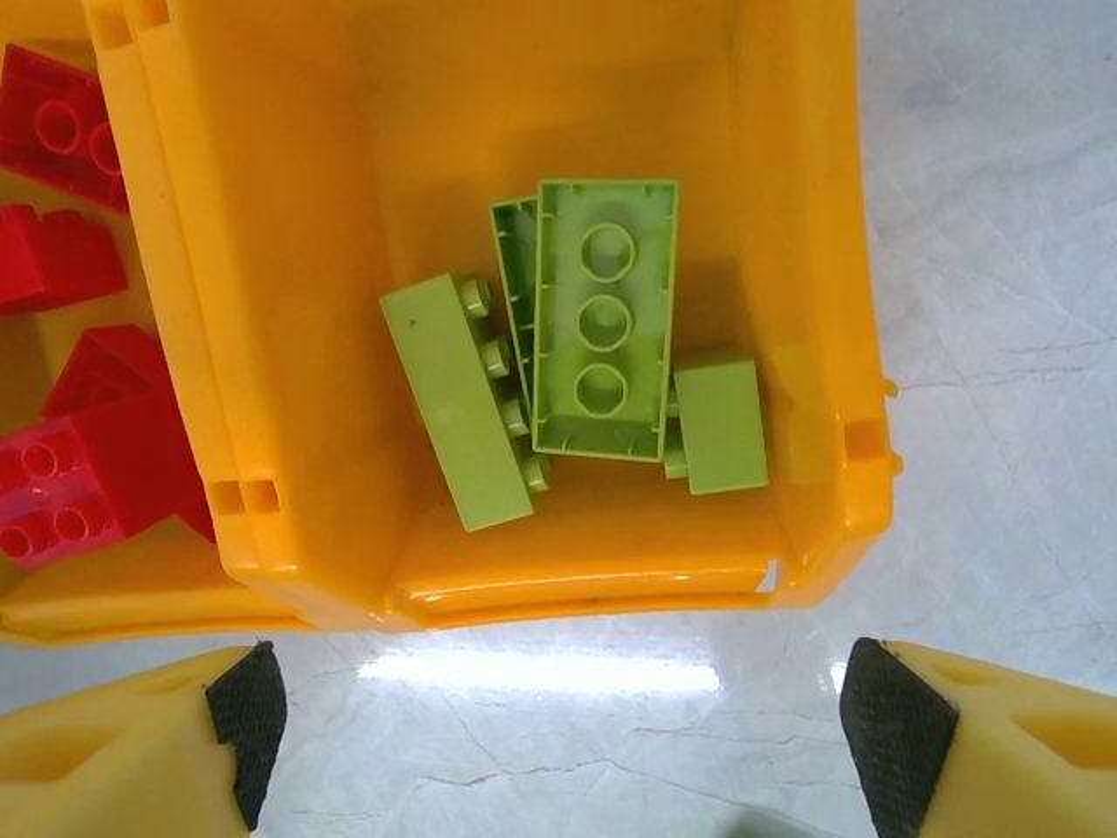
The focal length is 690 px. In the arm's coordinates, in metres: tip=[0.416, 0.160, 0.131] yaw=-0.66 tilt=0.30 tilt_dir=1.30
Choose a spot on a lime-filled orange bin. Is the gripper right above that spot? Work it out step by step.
Lime-filled orange bin: pixel (803, 264)
Where the gripper would land: (602, 474)
Error right in the image ~ 0.038 m
Error up in the image ~ 0.056 m
Image right, in the arm's axes = (cos(yaw), sin(yaw)) = (cos(-0.66), sin(-0.66)) = (0.790, -0.613)
Image up, in the arm's axes = (-sin(yaw), cos(yaw)) = (0.613, 0.790)
Move = error right * image right + error up * image up = 0.038 * (0.790, -0.613) + 0.056 * (0.613, 0.790) = (0.064, 0.021) m
New position = tip + move = (0.416, 0.160) + (0.064, 0.021) = (0.480, 0.181) m
Length of the move = sqrt(0.064**2 + 0.021**2) = 0.067 m
Lined up (within 0.02 m)? 0.067 >= 0.02, so no
